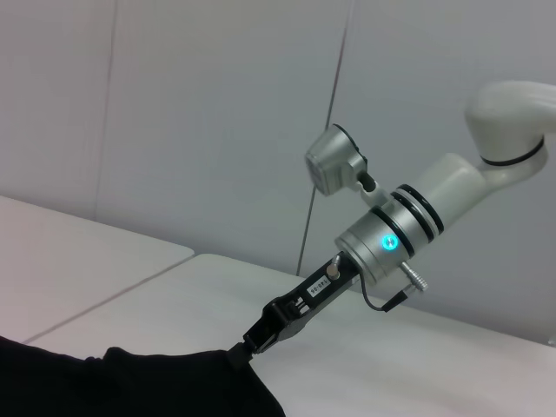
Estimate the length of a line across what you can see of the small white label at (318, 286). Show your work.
Physical size: about 2.1 cm
Edges: (309, 294), (327, 279)
Apparent size = sqrt((327 - 309)^2 + (294 - 279)^2) = 23 px
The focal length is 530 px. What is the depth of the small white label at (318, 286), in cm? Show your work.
Distance = focal length * physical size / apparent size = 530 * 2.1 / 23 = 48.4 cm
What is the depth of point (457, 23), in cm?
75.9
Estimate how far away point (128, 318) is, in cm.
59.7
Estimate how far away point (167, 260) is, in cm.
81.4
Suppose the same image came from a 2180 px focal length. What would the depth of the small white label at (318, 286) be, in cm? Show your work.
Distance = focal length * physical size / apparent size = 2180 * 2.1 / 23 = 199.0 cm
